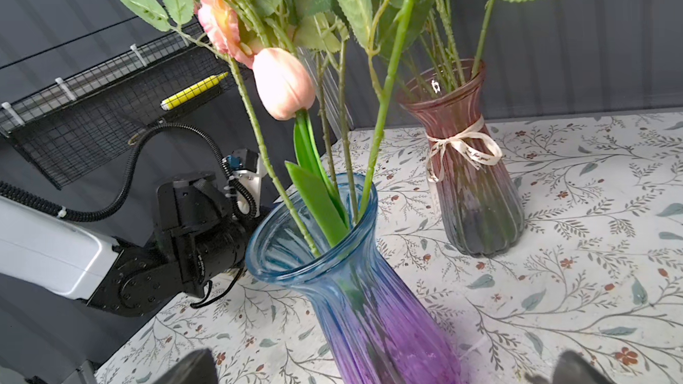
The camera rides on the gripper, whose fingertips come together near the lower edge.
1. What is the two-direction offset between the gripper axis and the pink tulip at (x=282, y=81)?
It's 6.0 cm to the left and 3.9 cm up.
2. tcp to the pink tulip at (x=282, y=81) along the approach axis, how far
The pink tulip at (x=282, y=81): 15.2 cm.
